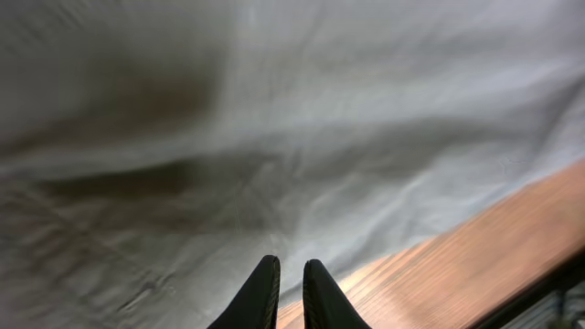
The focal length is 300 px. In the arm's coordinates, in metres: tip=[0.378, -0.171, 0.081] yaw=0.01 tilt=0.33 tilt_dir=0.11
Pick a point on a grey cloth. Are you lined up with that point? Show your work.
Grey cloth: pixel (232, 132)
Going straight down, the gripper lands at: (243, 163)
Offset right in the image ≈ -0.005 m
Offset up in the image ≈ 0.020 m
Image right, in the arm's axes = (cos(yaw), sin(yaw)) = (cos(0.01), sin(0.01)) = (1.000, 0.010)
Image up, in the arm's axes = (-sin(yaw), cos(yaw)) = (-0.010, 1.000)
Move = offset right × image right + offset up × image up = -0.005 × (1.000, 0.010) + 0.020 × (-0.010, 1.000) = (-0.005, 0.020) m
New position = tip + move = (0.378, -0.171) + (-0.005, 0.020) = (0.373, -0.151) m
Length of the move = √((-0.005)² + 0.020²) = 0.021 m
Lined up (within 0.02 m)? 0.021 ≥ 0.02, so no
